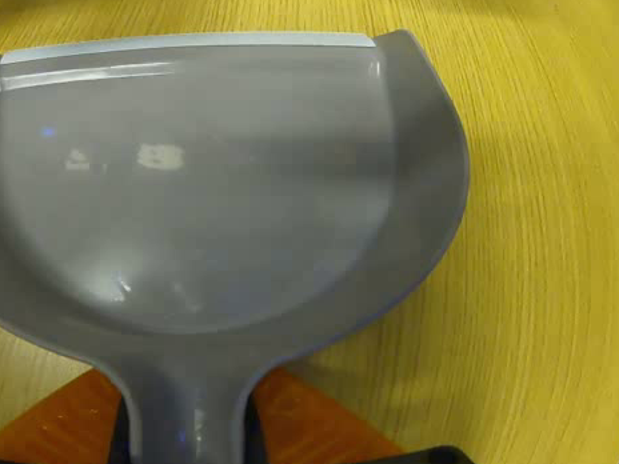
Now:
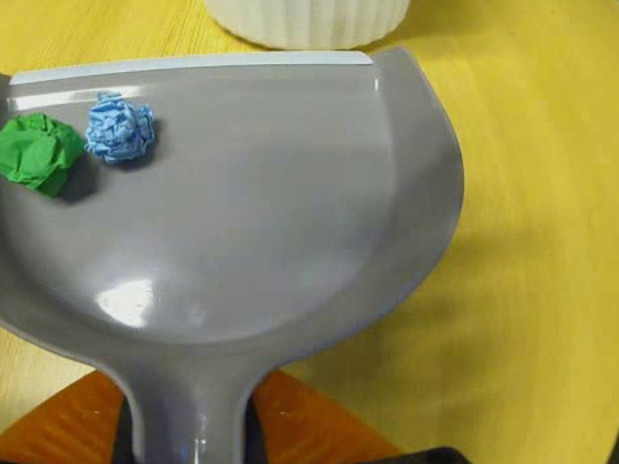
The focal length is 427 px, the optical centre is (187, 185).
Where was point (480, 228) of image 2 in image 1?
[533, 214]
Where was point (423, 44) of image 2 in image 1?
out of view
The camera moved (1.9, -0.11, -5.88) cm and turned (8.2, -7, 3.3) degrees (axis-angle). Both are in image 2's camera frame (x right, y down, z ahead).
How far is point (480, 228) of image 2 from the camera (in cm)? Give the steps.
Match in image 1: (533, 214)
Lens distortion: too large to triangulate
Estimated depth: about 17.6 cm
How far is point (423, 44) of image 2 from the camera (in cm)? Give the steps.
Match in image 1: out of view, so can't triangulate
Estimated depth: about 25.2 cm
